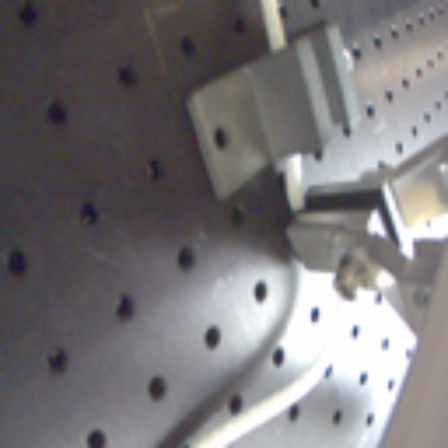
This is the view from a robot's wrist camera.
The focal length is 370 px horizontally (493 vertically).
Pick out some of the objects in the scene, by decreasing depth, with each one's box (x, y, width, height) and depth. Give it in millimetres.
- white cable: [284, 154, 20, 60]; 144 mm
- white cable: [189, 308, 151, 140]; 139 mm
- white cable: [259, 0, 28, 52]; 137 mm
- gray metal bracket: [189, 24, 168, 176]; 123 mm

